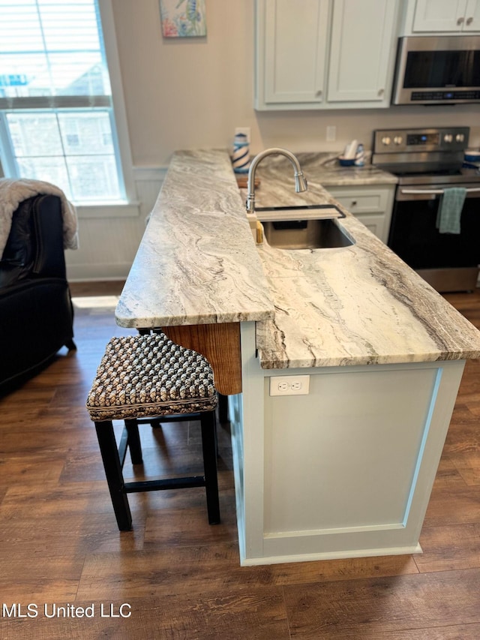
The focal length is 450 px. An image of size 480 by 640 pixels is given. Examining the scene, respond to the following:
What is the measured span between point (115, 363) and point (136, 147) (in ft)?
7.72

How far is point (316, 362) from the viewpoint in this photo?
1.14 meters

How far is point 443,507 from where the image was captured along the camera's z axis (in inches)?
69.7

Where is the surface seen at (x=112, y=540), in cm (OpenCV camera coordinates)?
(-47, 82, 167)

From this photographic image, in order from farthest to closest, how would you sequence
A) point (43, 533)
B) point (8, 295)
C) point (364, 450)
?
point (8, 295) > point (43, 533) > point (364, 450)

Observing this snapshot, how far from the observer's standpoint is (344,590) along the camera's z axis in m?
1.49

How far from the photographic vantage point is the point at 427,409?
1.32 metres

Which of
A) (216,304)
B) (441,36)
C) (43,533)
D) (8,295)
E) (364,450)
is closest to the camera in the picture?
(216,304)

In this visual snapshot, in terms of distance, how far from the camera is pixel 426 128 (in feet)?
11.2

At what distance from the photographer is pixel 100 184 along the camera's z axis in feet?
11.6

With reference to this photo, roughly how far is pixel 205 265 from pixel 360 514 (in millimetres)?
982

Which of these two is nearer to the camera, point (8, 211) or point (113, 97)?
point (8, 211)

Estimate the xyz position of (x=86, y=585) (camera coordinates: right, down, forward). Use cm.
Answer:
(-52, 90, 152)

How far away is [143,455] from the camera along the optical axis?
2.05m

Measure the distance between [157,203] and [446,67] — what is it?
235 centimetres

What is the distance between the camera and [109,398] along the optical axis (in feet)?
4.68

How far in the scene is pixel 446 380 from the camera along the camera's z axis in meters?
1.25

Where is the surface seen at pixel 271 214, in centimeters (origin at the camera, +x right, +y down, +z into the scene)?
(16, -53, 226)

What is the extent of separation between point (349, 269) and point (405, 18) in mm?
2224

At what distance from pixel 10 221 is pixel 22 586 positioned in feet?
5.80

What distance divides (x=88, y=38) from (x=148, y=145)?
2.54ft

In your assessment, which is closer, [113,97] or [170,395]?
[170,395]
